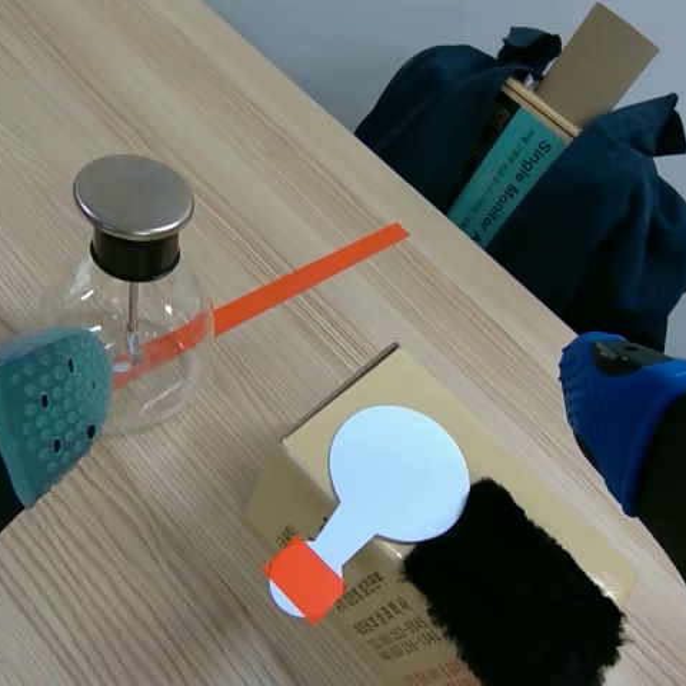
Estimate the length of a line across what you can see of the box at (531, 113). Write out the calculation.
Physical size ≈ 8.9 cm
Opposite edges: (503, 87), (566, 145)
Apparent size = √((566 − 503)² + (145 − 87)²) = 86 px
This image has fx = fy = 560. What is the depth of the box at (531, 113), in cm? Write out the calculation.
Distance = focal length × physical size ÷ apparent size = 560 × 8.9 ÷ 86 = 58.0 cm
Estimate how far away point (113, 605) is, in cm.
28.4
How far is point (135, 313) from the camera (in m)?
0.274
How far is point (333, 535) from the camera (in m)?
0.239
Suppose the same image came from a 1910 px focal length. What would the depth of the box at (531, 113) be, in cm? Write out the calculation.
Distance = focal length × physical size ÷ apparent size = 1910 × 8.9 ÷ 86 = 197.7 cm
